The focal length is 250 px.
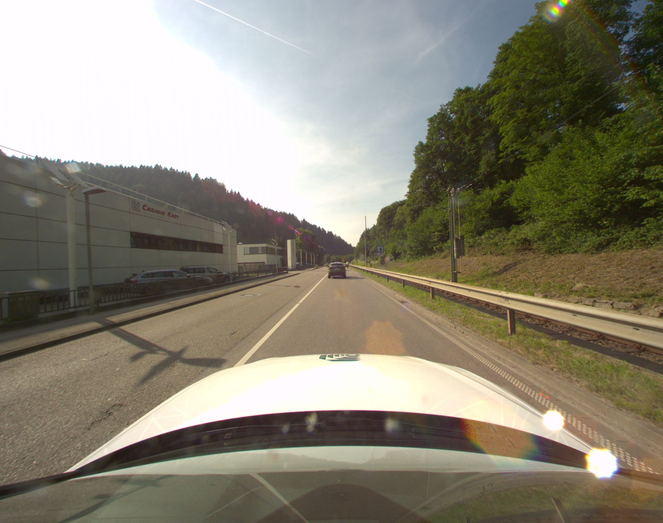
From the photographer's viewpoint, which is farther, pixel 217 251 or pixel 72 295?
pixel 217 251

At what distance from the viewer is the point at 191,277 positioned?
15.6 metres

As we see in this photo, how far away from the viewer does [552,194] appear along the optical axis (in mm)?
16999

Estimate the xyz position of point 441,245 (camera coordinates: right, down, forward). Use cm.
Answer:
(1447, -202, 3401)

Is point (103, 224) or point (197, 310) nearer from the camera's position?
point (197, 310)

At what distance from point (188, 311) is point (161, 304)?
195 cm

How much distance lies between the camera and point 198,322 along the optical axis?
253 inches

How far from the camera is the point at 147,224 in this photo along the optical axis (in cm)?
2063

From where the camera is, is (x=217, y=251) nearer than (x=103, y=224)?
No

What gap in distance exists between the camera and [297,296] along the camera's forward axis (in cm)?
1113

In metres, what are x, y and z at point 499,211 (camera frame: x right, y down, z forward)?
(17.45, -5.17, 26.48)

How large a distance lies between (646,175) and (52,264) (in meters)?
29.4

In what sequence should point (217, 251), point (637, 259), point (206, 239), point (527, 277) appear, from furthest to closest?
point (217, 251)
point (206, 239)
point (527, 277)
point (637, 259)

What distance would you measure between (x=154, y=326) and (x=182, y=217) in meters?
22.9

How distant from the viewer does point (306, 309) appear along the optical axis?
26.2ft

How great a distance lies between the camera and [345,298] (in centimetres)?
1055

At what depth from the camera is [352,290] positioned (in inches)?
522

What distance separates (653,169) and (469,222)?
17.5 metres

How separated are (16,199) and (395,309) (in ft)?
60.1

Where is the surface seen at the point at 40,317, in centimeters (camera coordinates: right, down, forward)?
(-772, 147, 647)

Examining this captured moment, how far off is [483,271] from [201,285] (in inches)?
811

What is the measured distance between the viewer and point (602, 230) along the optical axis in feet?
44.4

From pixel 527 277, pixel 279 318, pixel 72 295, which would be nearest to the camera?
pixel 279 318
